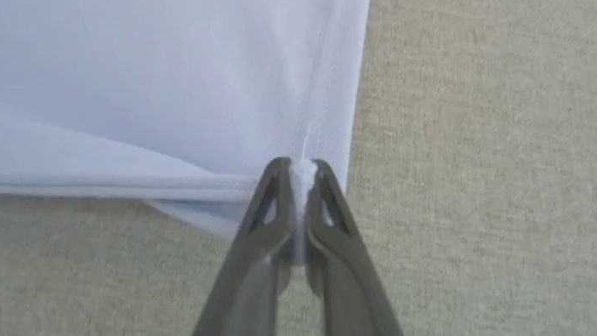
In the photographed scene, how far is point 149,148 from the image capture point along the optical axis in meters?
0.165

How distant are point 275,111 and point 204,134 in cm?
3.0

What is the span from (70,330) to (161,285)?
35 millimetres

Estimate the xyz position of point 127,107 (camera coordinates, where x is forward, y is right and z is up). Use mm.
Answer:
(172, -72, 25)

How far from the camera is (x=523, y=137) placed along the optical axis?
0.592 ft

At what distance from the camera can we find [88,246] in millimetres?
158

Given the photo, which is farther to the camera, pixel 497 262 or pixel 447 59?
pixel 447 59

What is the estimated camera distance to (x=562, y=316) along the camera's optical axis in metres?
0.157

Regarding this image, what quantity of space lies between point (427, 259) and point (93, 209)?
0.128 metres

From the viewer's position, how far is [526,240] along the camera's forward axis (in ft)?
0.543

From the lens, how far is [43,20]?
0.188 metres

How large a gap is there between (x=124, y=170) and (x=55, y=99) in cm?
5.1

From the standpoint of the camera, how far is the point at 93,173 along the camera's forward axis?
15.8cm

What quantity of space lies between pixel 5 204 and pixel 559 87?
0.241 metres

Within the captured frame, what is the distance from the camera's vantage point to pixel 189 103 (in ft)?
0.564

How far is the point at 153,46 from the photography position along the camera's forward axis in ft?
0.599

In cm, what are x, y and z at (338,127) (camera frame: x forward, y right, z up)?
(16.6, 1.6, 1.6)

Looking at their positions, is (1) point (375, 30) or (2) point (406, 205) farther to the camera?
(1) point (375, 30)

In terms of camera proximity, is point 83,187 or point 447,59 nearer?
point 83,187

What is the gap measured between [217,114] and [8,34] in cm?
11.1

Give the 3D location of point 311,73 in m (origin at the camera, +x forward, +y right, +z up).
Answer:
(0.176, 0.006, 0.040)
